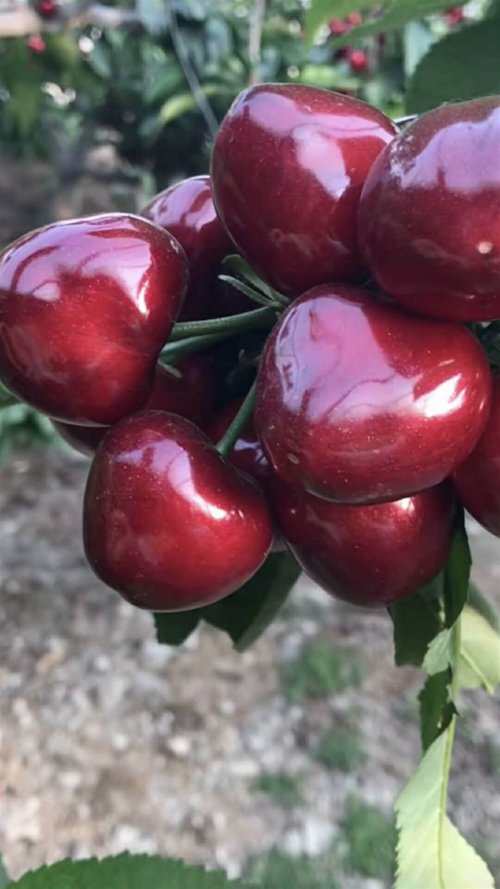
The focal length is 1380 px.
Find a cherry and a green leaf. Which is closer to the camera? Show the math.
Cherry: at (368, 396), depth ~ 15.9 cm
Green leaf: at (456, 574), depth ~ 18.4 cm
Compare the depths: 15.9 < 18.4
Closer to the camera: cherry
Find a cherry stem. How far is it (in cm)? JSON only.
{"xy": [225, 324], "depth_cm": 18.2}
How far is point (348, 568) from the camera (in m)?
0.18
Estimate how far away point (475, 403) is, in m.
0.16
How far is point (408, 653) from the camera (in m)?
0.21
